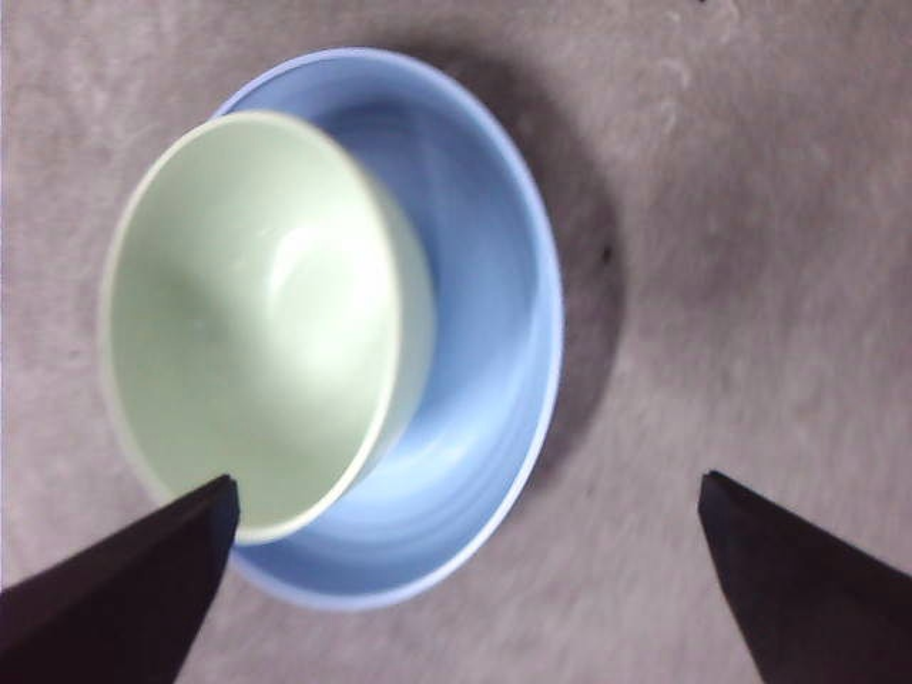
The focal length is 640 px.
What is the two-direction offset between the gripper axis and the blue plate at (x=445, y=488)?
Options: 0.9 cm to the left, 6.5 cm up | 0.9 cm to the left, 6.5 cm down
0.9 cm to the left, 6.5 cm down
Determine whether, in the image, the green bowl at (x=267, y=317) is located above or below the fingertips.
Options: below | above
above
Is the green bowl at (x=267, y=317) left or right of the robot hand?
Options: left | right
left
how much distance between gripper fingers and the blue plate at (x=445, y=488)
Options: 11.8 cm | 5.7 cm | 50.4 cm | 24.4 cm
11.8 cm
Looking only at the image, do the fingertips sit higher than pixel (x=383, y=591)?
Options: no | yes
yes
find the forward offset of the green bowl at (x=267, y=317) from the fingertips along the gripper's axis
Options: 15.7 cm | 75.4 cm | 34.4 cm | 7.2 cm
15.7 cm
